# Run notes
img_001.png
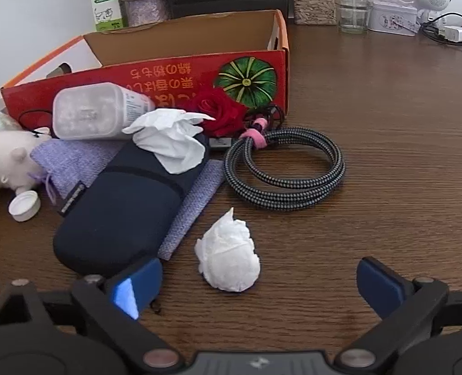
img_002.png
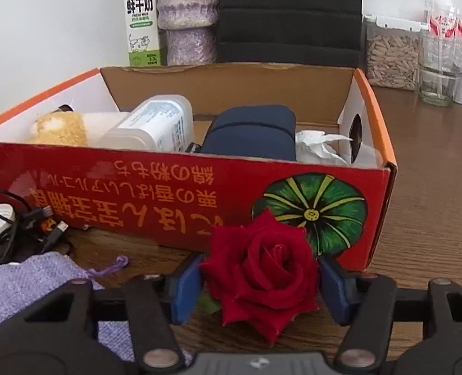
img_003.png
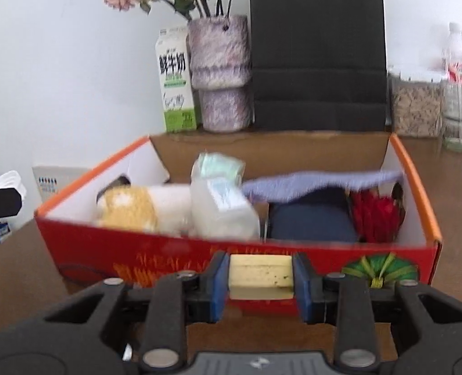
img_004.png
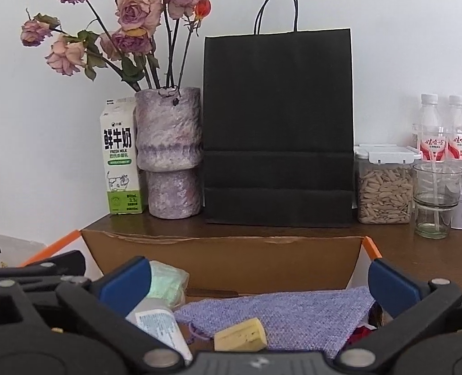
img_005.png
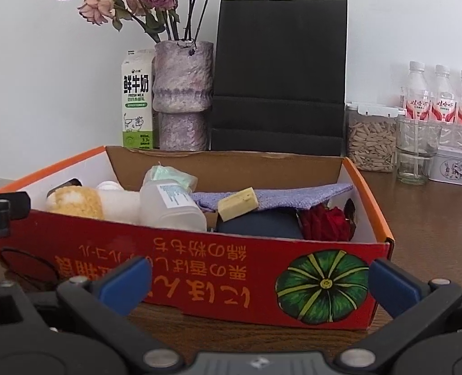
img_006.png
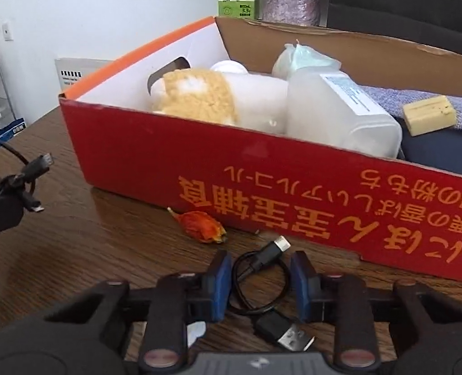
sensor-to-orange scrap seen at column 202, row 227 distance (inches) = 7.4
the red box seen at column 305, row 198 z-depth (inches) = 6.2
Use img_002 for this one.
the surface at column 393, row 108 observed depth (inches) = 17.3
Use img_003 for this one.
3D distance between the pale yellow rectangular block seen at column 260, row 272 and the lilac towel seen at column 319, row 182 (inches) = 6.6
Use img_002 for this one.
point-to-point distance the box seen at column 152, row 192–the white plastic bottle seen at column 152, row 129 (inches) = 2.2
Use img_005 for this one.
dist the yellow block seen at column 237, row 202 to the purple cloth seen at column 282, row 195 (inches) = 1.5
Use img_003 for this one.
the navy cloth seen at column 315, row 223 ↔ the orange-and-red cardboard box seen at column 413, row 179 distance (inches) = 3.9
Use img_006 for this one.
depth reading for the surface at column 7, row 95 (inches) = 55.9
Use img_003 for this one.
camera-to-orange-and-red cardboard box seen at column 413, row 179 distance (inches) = 10.2
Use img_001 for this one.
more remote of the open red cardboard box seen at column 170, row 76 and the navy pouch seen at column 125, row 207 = open red cardboard box
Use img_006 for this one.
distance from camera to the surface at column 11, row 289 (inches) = 6.6
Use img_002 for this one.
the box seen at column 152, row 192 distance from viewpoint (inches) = 7.5
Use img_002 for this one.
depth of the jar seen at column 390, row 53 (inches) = 19.8
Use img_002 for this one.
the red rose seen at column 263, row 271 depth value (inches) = 4.9
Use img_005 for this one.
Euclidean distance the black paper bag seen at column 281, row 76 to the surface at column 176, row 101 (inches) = 8.6
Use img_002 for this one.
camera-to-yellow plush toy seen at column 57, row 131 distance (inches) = 10.6
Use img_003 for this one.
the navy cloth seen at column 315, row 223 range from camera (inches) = 10.0
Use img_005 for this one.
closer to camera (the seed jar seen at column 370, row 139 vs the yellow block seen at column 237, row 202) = yellow block
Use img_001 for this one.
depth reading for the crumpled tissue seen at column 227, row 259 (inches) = 7.0
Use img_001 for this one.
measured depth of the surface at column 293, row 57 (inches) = 19.1
